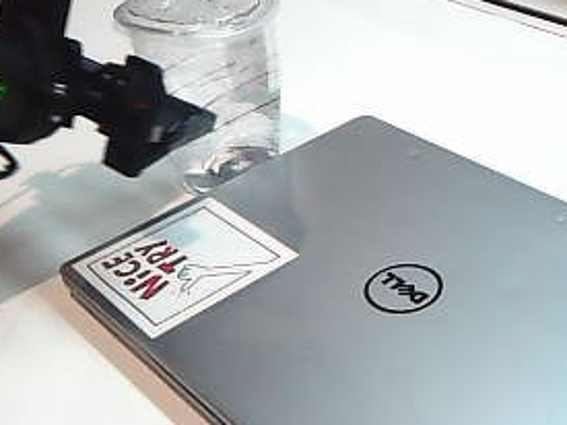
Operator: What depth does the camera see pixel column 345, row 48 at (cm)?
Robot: Approximately 78.1 centimetres.
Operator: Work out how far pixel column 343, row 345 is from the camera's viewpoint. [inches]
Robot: Approximately 17.4 inches.
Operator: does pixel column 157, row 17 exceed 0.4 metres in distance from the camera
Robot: Yes.
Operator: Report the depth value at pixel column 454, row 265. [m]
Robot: Approximately 0.480 metres.
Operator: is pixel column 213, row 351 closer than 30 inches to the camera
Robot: Yes.
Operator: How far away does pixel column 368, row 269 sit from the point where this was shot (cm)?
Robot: Approximately 48.8 centimetres.
